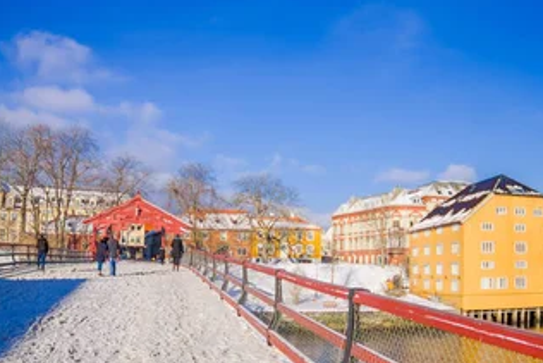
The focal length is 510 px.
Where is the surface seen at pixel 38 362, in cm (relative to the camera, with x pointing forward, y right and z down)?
(616, -282, 221)

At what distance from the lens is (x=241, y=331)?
28.0ft

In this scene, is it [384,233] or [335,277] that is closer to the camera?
[335,277]

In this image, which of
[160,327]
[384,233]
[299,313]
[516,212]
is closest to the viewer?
[299,313]

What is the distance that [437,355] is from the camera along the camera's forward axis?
1740 centimetres

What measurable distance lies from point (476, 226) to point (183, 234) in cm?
2941

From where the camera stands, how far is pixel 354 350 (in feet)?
14.6

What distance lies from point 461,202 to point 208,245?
1211 inches

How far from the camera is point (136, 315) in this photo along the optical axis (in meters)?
9.88

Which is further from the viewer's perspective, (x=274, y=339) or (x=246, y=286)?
(x=246, y=286)

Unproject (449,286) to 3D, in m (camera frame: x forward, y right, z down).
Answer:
(46.48, 16.71, 9.92)

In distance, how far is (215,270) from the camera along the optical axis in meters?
15.5

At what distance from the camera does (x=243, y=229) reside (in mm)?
65493

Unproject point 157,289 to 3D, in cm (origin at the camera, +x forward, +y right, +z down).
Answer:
(1481, -331, 320)

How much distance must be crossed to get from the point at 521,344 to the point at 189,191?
60.4 m

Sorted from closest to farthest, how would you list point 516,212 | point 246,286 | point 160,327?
point 160,327 → point 246,286 → point 516,212

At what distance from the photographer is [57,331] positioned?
8.10 meters

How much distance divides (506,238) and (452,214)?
5.54 meters

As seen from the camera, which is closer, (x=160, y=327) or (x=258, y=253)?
(x=160, y=327)

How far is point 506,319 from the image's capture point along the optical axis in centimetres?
4639

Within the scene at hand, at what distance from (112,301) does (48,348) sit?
16.5 feet

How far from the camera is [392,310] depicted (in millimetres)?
3917

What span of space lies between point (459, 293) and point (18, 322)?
1684 inches
